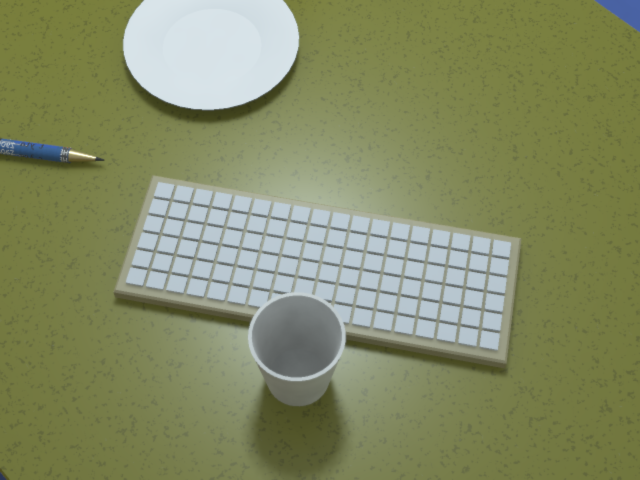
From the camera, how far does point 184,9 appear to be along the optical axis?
1153mm

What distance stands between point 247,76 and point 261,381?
1.103 feet

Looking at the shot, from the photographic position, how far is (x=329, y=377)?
89.3 cm

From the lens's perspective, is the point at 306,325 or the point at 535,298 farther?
the point at 535,298

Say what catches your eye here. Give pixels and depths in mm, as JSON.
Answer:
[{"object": "cup", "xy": [297, 346], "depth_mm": 954}]

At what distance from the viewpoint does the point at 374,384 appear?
945mm

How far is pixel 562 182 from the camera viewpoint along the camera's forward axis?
3.453 ft

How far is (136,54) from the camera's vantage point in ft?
3.65

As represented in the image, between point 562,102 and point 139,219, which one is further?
point 562,102

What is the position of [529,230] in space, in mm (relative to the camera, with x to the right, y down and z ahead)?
(200, -9, 1025)

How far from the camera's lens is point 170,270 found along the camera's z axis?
38.77 inches

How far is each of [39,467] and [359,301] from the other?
1.018 feet

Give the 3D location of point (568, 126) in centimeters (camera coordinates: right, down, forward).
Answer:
(25.1, -11.5, 108.7)

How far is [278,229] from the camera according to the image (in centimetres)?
100.4

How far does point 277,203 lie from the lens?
1018 mm

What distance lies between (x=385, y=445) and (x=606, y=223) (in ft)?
1.02

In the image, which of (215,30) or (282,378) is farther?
(215,30)

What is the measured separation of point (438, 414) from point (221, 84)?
41.1 cm
